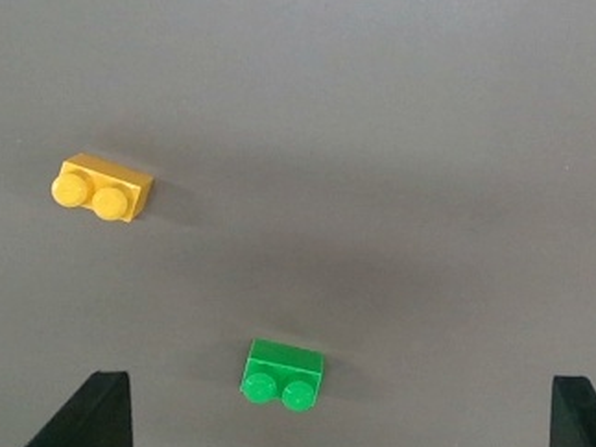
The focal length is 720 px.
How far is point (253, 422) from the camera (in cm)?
63.2
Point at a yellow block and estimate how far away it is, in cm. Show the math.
Position in the image: (95, 183)
Opposite edges: (59, 174), (145, 203)
Size in the image = sqrt((145 - 59)**2 + (203 - 174)**2) = 91 px
Real size ~ 6.7 cm
Distance = focal length * real size / size in the image = 720 * 6.7 / 91 = 53.0 cm
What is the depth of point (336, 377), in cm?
63.2
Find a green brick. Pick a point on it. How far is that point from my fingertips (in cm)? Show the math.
Where the fingertips would meet: at (344, 392), depth ~ 16.4 cm
Green brick: at (279, 372), depth ~ 58.5 cm
Forward = object depth - fingertip depth = 58.5 - 16.4 = 42.1 cm
Right of the fingertips ~ -8.0 cm
Down from the fingertips ~ 14.2 cm
Total distance = sqrt(forward**2 + right**2 + down**2) = sqrt(42.1**2 + (-8.0)**2 + 14.2**2) = 45.1 cm
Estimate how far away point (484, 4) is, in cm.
59.4
